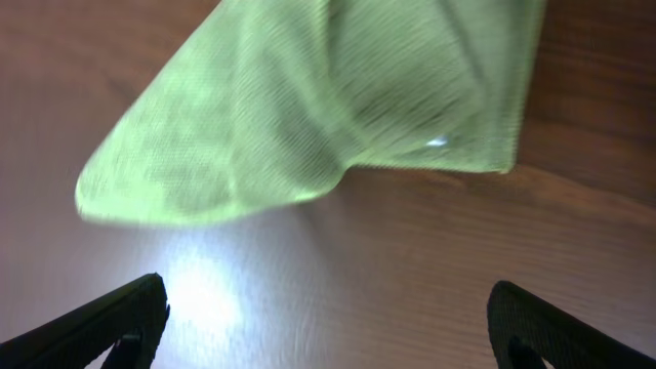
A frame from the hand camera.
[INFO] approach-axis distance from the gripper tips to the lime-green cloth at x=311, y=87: 9.2 centimetres.
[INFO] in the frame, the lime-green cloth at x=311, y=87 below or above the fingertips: Above.
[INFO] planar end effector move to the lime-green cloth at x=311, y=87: Left by 0.7 centimetres, then up by 4.7 centimetres.
